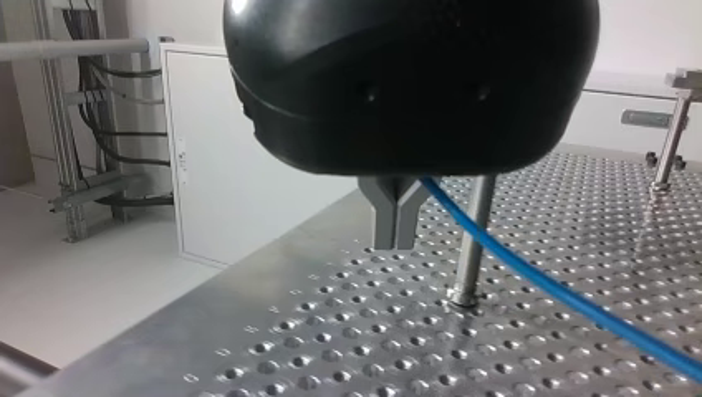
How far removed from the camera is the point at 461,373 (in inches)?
8.62

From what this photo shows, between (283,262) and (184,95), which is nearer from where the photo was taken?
(283,262)

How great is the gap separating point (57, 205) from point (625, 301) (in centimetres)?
186.6

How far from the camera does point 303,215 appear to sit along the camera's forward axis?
4.772ft

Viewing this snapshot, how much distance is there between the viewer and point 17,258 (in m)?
1.68

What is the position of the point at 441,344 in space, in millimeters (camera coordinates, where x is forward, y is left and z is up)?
(237, -40, -62)

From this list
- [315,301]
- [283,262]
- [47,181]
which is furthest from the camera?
[47,181]

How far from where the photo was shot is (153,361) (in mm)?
214

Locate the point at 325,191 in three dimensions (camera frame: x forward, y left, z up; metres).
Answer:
(1.388, 0.087, 0.064)

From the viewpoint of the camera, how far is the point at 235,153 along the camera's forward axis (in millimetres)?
1495

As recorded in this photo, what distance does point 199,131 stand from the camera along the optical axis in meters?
1.53

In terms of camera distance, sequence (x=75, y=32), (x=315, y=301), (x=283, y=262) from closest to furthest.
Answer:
(x=315, y=301) → (x=283, y=262) → (x=75, y=32)

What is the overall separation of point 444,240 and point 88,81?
1.82m

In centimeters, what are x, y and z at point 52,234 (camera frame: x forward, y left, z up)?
(186.8, 112.6, -7.4)

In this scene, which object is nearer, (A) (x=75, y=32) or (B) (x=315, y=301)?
(B) (x=315, y=301)

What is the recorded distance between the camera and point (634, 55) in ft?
3.65

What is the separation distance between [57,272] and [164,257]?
1.059 feet

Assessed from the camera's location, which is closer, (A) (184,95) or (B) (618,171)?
(B) (618,171)

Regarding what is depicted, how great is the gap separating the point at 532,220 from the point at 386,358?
0.22 m

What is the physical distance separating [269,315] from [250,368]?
0.04 metres

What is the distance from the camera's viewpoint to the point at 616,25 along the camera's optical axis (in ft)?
3.64

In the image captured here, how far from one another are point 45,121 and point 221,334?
2314 mm

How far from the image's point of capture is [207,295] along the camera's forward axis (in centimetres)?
26.6
